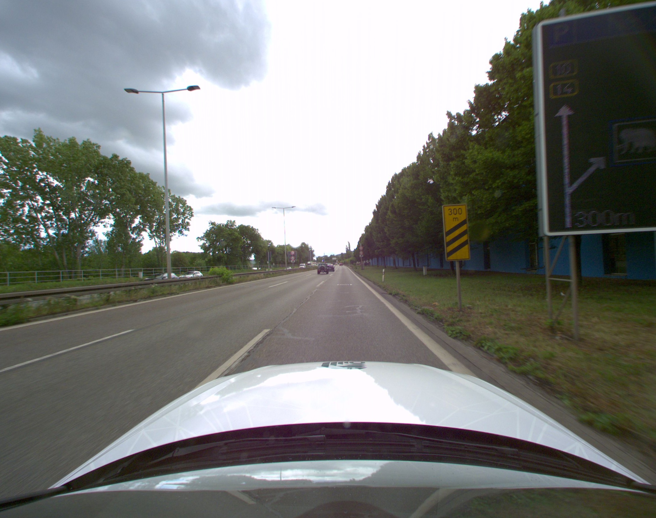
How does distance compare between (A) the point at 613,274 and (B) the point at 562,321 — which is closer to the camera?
(B) the point at 562,321

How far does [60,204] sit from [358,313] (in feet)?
137

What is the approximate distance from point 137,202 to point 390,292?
41.3 m

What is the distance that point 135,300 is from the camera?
1177cm

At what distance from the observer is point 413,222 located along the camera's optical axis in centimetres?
2264

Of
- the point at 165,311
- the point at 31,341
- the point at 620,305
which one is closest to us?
the point at 31,341

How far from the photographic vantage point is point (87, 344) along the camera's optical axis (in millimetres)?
5334

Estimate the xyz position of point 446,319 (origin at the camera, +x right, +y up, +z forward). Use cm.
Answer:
(302, -152, 664)

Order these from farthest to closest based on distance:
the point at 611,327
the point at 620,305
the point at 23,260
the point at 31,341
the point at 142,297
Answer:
the point at 23,260, the point at 142,297, the point at 620,305, the point at 31,341, the point at 611,327

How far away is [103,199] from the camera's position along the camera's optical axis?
120 feet

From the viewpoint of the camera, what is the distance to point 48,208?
36542 mm

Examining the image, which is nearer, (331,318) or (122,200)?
(331,318)

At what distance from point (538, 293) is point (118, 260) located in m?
47.9

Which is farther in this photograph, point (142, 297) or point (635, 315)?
point (142, 297)

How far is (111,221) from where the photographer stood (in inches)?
1782

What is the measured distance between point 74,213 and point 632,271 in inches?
2063

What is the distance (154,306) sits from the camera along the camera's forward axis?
10.3m

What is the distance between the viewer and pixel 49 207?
3261 centimetres

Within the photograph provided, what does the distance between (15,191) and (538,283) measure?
50.3m

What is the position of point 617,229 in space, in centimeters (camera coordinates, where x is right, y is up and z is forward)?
(461, 47, 402)

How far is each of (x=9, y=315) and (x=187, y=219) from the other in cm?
4571

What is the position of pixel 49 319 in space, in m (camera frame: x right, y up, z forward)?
(-8.23, -1.76, 8.30)

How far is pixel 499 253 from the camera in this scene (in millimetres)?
25053
